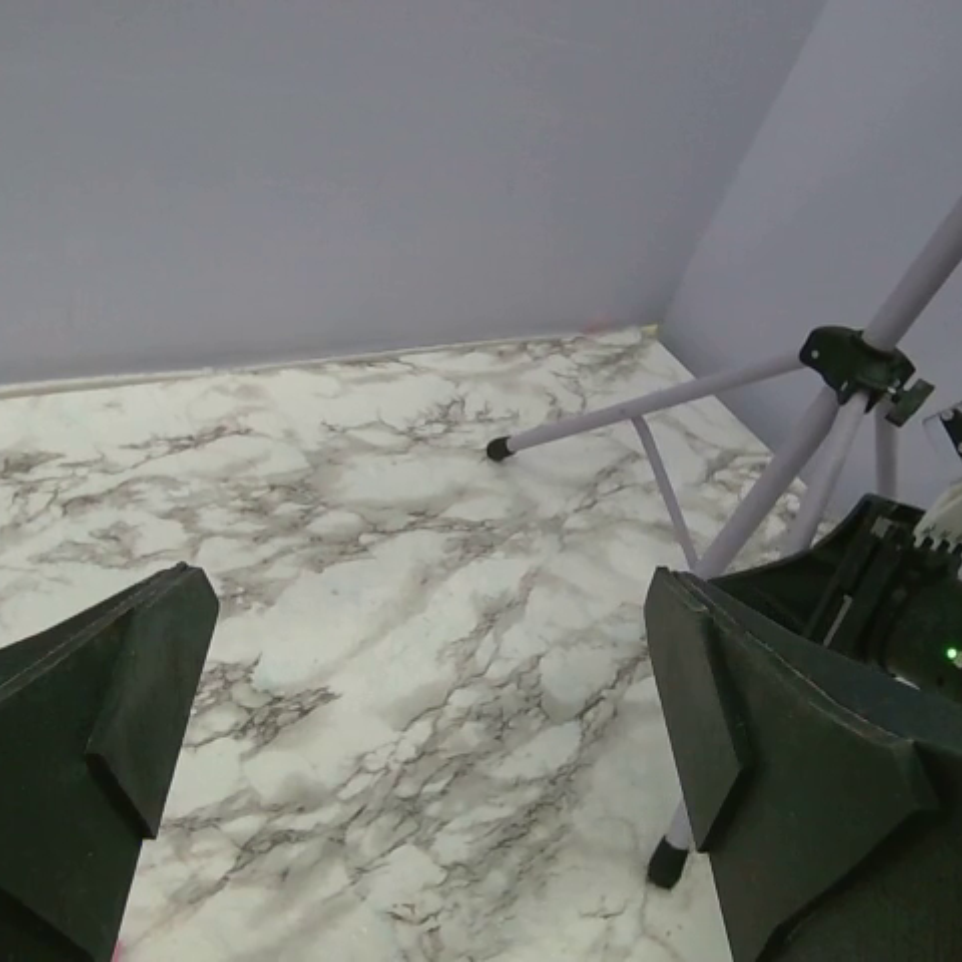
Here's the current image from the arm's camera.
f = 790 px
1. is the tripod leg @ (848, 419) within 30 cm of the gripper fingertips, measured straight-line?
No.
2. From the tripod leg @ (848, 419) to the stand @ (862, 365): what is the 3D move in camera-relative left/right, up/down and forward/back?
Right: 0.6 cm, up: 2.9 cm, back: 0.4 cm.
